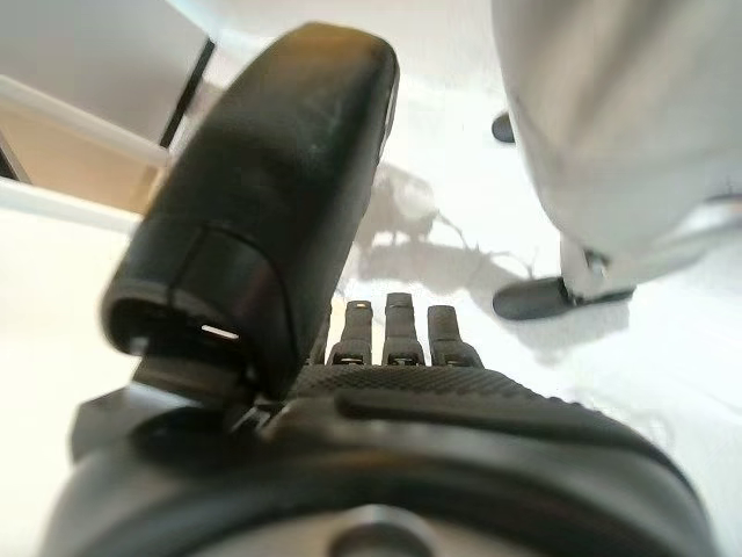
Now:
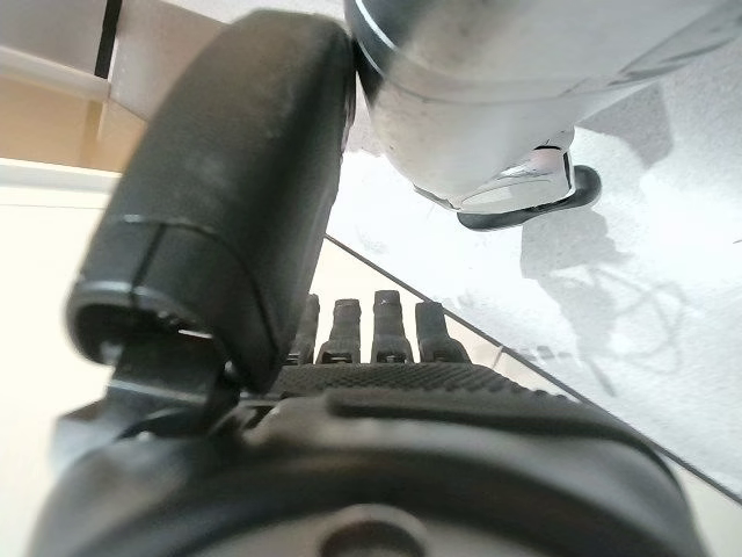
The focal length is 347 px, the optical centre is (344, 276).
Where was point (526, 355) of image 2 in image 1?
hidden
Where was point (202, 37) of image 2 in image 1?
hidden
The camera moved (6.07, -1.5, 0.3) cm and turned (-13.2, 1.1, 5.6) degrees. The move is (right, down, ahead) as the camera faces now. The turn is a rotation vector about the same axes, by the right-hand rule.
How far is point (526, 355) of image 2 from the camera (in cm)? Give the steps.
In image 1: hidden, so can't triangulate
Depth by eye ≈ 62.1 cm
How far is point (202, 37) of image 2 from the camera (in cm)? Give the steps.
In image 1: hidden, so can't triangulate
Depth by eye ≈ 84.5 cm
